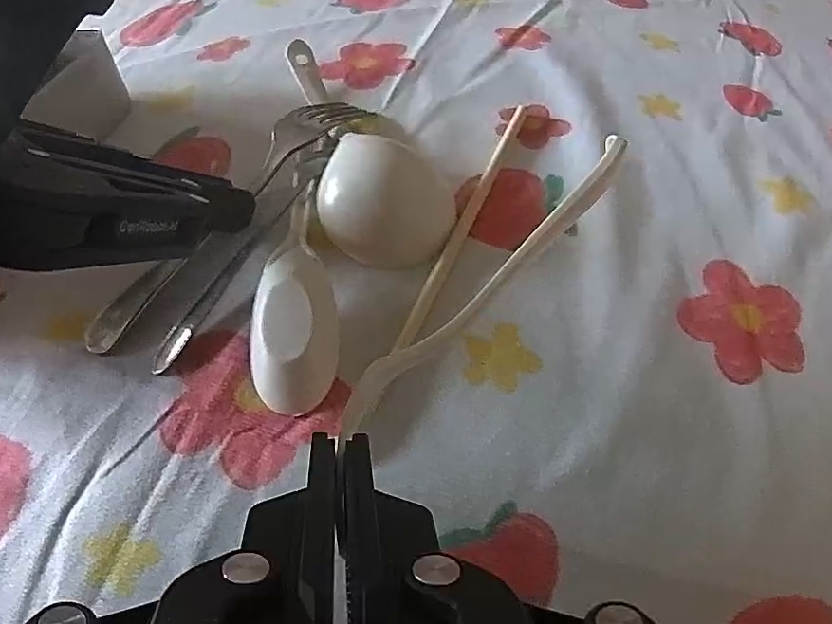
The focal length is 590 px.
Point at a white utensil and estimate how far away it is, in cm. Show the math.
Position in the image: (296, 326)
Endpoints: (254, 301), (335, 301)
Size in the image = 335 − 254 = 81 px
Physical size ≈ 2.8 cm
Distance = focal length × physical size ÷ size in the image = 590 × 2.8 ÷ 81 = 20.4 cm
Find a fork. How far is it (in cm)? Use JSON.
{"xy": [312, 159], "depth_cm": 25.0}
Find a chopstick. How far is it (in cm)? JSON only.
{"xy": [434, 284], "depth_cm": 21.0}
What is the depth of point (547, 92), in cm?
27.6
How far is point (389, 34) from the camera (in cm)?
33.7
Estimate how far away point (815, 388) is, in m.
0.155
